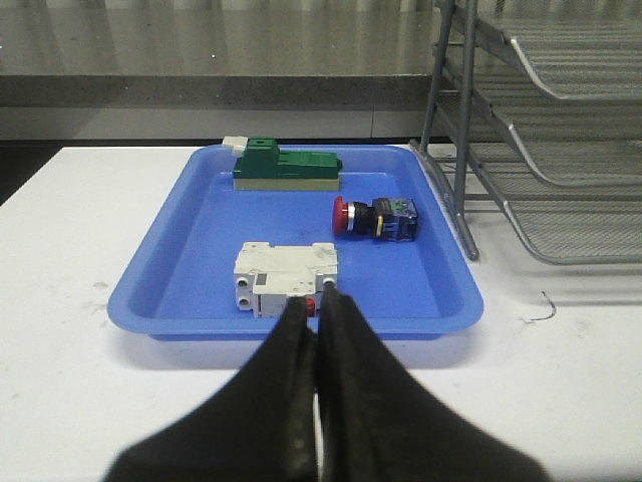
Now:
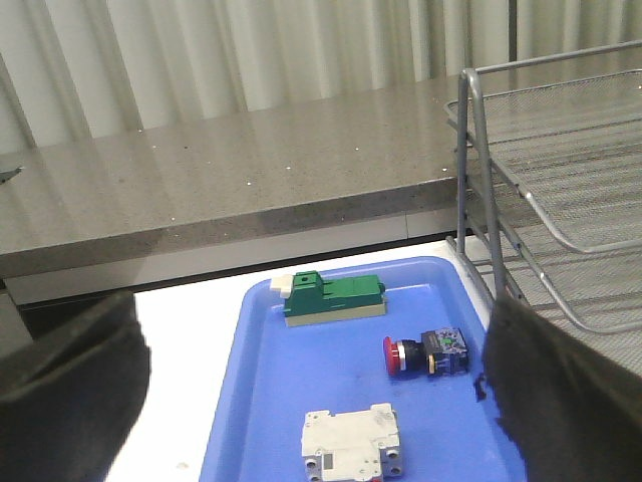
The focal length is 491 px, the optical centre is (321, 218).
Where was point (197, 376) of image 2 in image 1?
[129, 218]
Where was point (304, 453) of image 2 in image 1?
[236, 271]
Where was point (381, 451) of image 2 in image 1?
[318, 277]
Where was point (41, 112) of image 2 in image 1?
out of view
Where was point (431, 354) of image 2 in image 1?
[381, 215]
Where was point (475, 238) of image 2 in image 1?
[442, 144]
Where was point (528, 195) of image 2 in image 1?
[512, 40]
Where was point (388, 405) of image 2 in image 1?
[331, 244]
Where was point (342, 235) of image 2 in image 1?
[305, 121]
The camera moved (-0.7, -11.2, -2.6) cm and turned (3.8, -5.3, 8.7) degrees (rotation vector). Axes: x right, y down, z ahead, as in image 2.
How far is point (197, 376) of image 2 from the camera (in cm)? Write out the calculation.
In image 1: (129, 218)
Lens distortion: small
Without the rotation = (129, 218) rotated by (-3.8, 5.3, -8.7) degrees = (183, 275)
Shift in y = 275 - 376 = -101 px
Pixels from centre = 275 - 218 = 57 px
Depth = (focal length × move down - pixels from centre × move ahead) / shift = (491 × (-11.2) - 57 × (-2.6)) / (-101) = (-5499.2 - (-148.2)) / (-101) = -5351 / (-101) = 53.0 cm
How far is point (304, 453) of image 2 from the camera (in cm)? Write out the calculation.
In image 1: (236, 271)
Lens distortion: small
Without the rotation = (236, 271) rotated by (-3.8, 5.3, -8.7) degrees = (293, 312)
Shift in y = 312 - 453 = -141 px
Pixels from centre = 312 - 218 = 94 px
Depth = (focal length × move down - pixels from centre × move ahead) / shift = (491 × (-11.2) - 94 × (-2.6)) / (-141) = (-5499.2 - (-244.4)) / (-141) = -5254.8 / (-141) = 37.3 cm
